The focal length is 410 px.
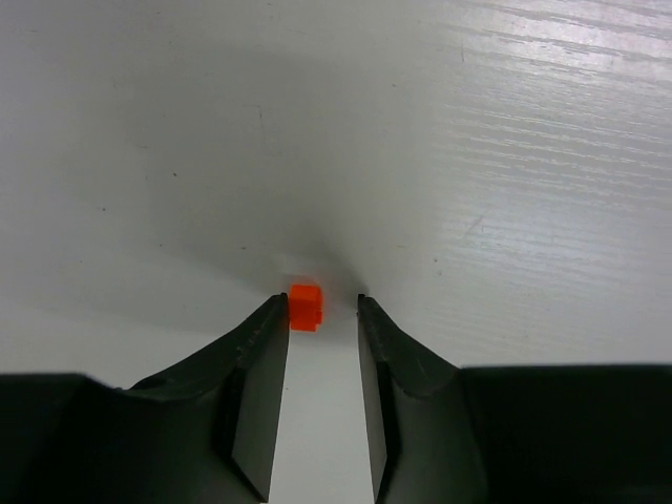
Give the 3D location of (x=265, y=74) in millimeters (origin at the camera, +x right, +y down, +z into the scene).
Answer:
(-20, -48, 111)

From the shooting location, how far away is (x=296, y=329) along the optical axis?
0.151 meters

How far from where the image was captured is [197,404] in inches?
2.17

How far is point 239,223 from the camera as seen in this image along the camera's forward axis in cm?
13.8

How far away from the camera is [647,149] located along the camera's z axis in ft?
0.360

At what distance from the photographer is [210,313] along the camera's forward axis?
16.3 cm

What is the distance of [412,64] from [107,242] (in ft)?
0.396

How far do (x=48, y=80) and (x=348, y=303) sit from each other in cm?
11.6

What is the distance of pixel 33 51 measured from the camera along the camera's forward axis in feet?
0.375

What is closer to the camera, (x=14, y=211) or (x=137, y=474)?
(x=137, y=474)

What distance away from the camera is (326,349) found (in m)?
0.166

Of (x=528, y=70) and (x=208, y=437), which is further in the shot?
(x=528, y=70)

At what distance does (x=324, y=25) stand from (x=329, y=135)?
0.028m

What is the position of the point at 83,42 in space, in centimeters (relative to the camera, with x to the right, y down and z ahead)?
(-7.0, -5.7, 11.1)

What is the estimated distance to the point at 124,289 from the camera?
16.1 centimetres

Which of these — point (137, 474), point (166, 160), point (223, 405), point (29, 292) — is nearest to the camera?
point (137, 474)

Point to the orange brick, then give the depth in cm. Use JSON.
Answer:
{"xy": [307, 308], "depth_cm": 14.6}

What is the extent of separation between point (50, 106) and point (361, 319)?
0.373ft
